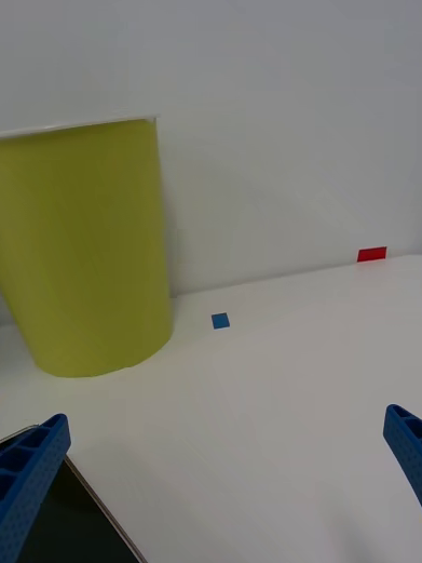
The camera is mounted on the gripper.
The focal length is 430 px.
Question: Camera-to-light green bin located at (x=84, y=249) range? Report lengths in mm. Digits only.
Answer: 370

Question: How distant is the light green bin located at (x=84, y=249) from point (x=399, y=15)? Report lengths in mm. Digits only.
Answer: 455

Question: Can you measure point (x=243, y=527) to point (x=346, y=165)? Report lengths in mm. Digits only.
Answer: 466

